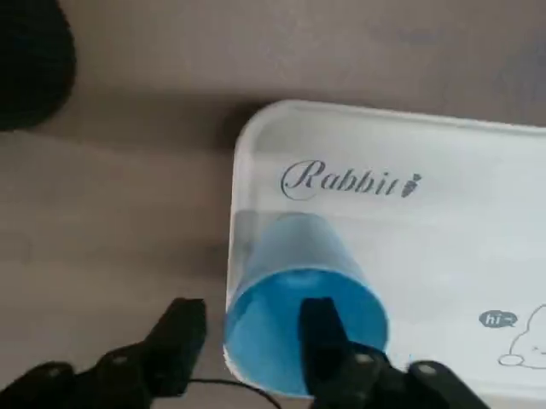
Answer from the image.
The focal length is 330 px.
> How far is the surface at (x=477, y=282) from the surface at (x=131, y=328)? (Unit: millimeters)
260
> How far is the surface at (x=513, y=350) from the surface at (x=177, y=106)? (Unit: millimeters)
304
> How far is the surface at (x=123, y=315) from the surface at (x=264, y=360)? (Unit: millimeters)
140
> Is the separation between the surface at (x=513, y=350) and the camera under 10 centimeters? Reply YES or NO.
NO
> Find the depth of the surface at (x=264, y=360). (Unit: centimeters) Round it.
17
